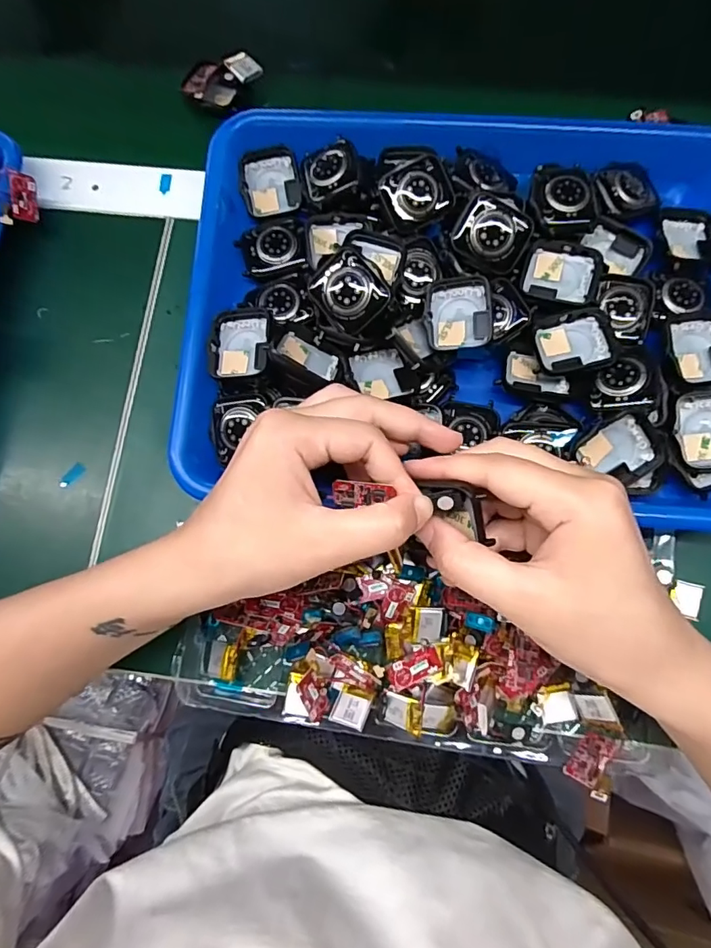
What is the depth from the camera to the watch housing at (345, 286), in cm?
26.5
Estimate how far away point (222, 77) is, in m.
0.35
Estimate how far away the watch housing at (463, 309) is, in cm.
28.2
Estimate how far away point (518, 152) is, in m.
0.27
